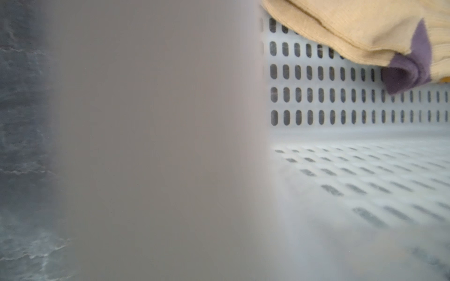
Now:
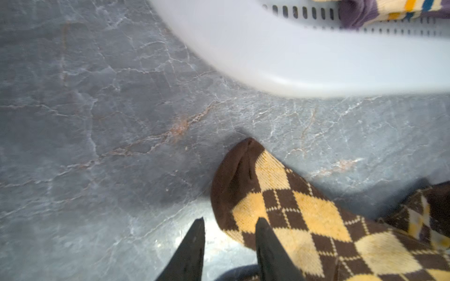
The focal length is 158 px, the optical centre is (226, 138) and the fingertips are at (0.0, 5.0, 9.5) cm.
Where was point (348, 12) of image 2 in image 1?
[395, 79]
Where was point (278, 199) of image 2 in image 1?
out of view
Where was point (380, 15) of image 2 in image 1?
[433, 80]
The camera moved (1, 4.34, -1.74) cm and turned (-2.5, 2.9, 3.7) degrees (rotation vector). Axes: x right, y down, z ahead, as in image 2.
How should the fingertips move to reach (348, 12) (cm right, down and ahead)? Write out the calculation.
Match in image 1: (395, 79)
Lens distortion: small, but non-square pixels can throw off triangulation
Depth by eye ≈ 13.7 cm
Right of the camera ≈ 10.6 cm
Down from the camera ≈ -10.3 cm
From the fingertips = (right, down, depth) - fingertips = (10.6, -10.3, 13.7) - (0.0, 5.0, 9.5) = (10.6, -15.3, 4.2) cm
Is that point where the fingertips would close? no
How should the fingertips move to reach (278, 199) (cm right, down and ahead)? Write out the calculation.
Match in image 1: out of view, so can't triangulate
Depth by eye ≈ 14.0 cm
Right of the camera ≈ 4.6 cm
Down from the camera ≈ 5.1 cm
From the fingertips = (right, down, depth) - fingertips = (4.6, 5.1, 14.0) - (0.0, 5.0, 9.5) = (4.6, 0.1, 4.5) cm
Is that point where the fingertips would close? no
